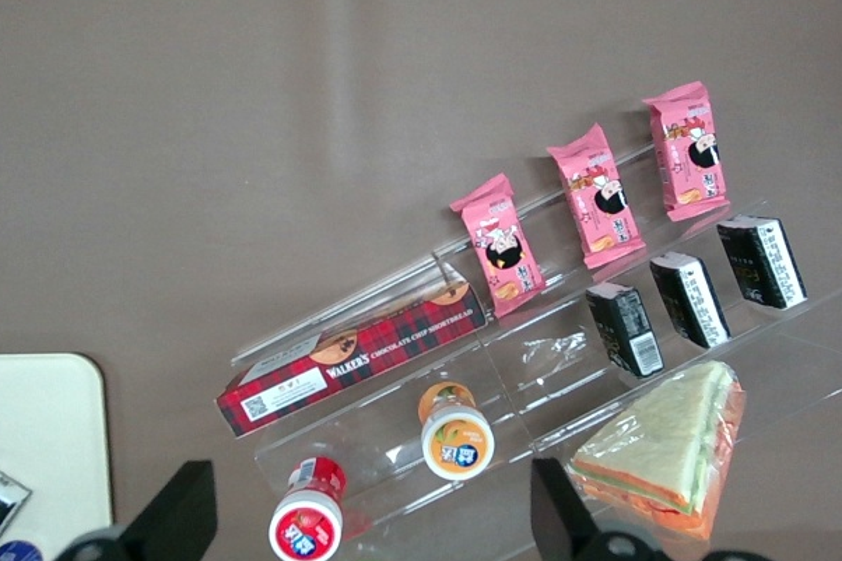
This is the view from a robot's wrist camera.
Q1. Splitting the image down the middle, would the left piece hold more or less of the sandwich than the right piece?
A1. less

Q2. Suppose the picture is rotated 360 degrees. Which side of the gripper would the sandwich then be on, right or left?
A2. right

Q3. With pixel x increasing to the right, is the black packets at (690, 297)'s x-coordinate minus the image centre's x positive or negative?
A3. positive

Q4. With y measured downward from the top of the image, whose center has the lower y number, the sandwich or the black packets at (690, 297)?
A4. the black packets

